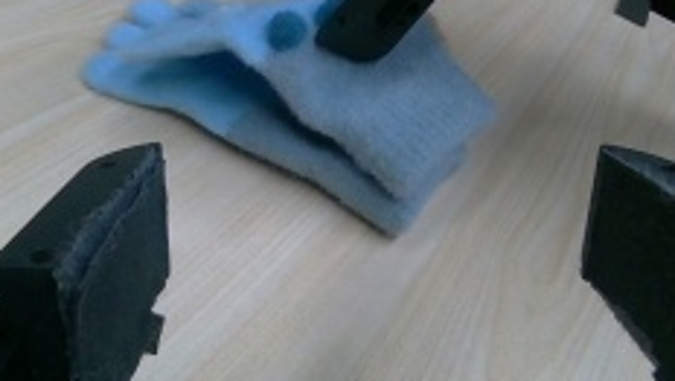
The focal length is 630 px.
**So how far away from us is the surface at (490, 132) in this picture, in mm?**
~267 mm

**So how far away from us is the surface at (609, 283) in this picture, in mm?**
~97 mm

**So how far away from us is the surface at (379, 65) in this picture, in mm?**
~197 mm

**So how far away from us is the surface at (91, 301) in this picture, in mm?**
~71 mm

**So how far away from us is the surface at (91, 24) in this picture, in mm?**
~234 mm

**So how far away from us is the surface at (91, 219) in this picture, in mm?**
~74 mm

